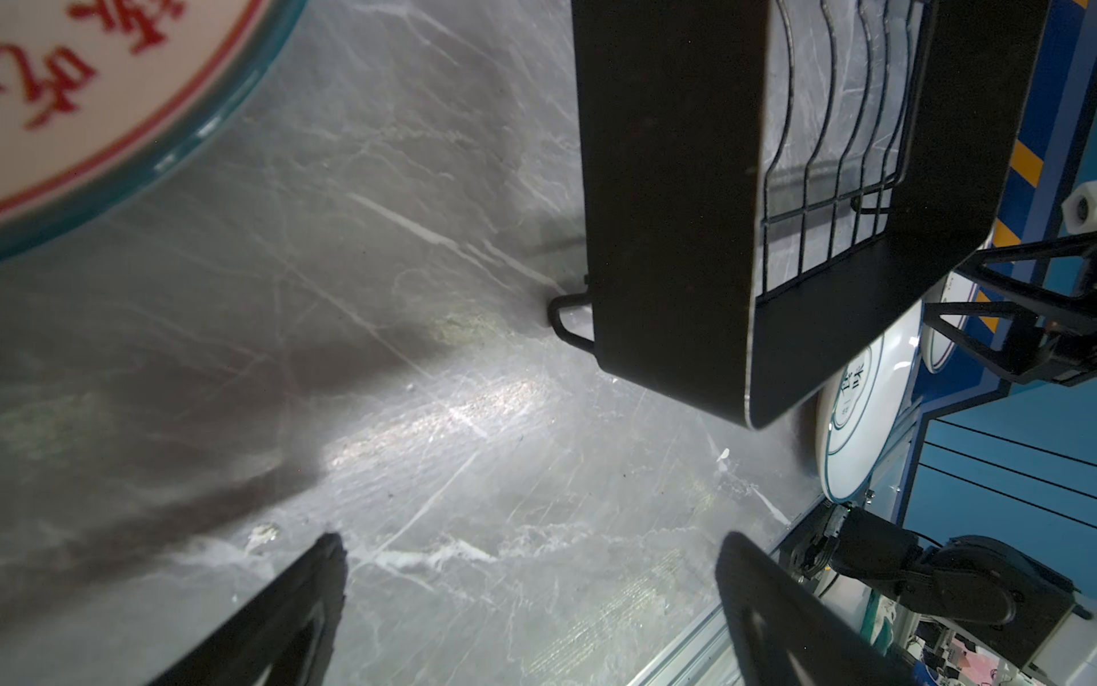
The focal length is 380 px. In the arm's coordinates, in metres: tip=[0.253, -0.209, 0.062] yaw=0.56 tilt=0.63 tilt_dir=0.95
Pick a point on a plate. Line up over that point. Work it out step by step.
Plate: at (863, 394)
Spot straight below the gripper: (449, 460)
Error right in the picture: about 0.424 m
Error up in the picture: about -0.067 m (measured in the arm's xy plane; from this camera angle, the point appears above the landing spot)
Picture right, in the arm's axes = (cos(yaw), sin(yaw)) = (cos(0.56), sin(0.56)) = (0.847, 0.531)
Picture up, in the arm's axes = (-sin(yaw), cos(yaw)) = (-0.531, 0.847)
Move = error right * picture right + error up * picture up = 0.424 * (0.847, 0.531) + (-0.067) * (-0.531, 0.847) = (0.395, 0.168) m
New position = tip + move = (0.253, -0.209) + (0.395, 0.168) = (0.648, -0.041) m
Length of the move = sqrt(0.395^2 + 0.168^2) = 0.429 m
Lined up before moving (within 0.02 m)? 0.429 >= 0.02, so no
